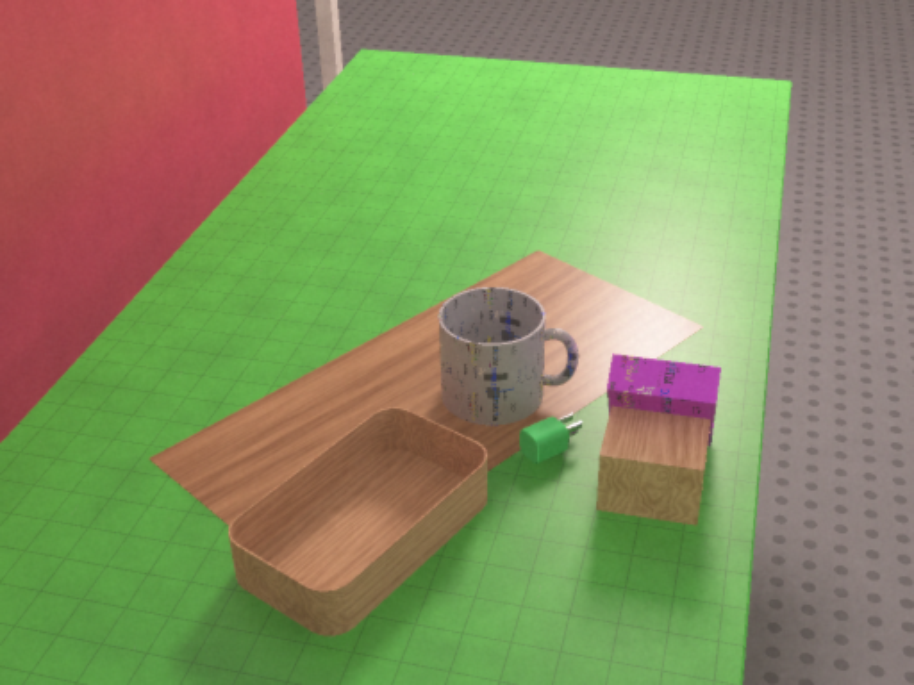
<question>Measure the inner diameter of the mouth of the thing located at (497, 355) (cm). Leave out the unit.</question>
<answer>8.6</answer>
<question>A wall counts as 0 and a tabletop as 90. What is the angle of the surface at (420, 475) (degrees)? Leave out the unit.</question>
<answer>90</answer>
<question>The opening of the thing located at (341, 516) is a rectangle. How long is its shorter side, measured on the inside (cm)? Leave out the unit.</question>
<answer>10.7</answer>
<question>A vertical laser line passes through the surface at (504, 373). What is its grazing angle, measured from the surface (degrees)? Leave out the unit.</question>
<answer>0</answer>
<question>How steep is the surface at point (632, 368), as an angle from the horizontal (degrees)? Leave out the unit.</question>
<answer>32</answer>
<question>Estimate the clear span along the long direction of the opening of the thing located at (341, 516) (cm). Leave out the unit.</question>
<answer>18.9</answer>
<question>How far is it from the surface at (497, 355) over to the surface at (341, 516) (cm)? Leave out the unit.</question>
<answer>18.2</answer>
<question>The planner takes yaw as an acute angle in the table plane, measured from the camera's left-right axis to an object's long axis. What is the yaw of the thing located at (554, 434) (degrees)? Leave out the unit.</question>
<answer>33</answer>
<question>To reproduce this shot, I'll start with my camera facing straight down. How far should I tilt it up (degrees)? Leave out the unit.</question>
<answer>56</answer>
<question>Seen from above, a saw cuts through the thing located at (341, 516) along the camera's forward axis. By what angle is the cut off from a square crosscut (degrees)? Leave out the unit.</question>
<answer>52</answer>
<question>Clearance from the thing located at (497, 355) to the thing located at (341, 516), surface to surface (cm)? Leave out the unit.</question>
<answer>6.0</answer>
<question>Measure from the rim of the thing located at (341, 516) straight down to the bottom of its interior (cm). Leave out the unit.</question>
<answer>4.3</answer>
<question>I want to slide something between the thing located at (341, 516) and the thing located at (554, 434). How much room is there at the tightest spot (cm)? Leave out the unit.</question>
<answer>5.1</answer>
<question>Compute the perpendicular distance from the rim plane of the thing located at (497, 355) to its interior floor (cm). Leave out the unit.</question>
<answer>7.8</answer>
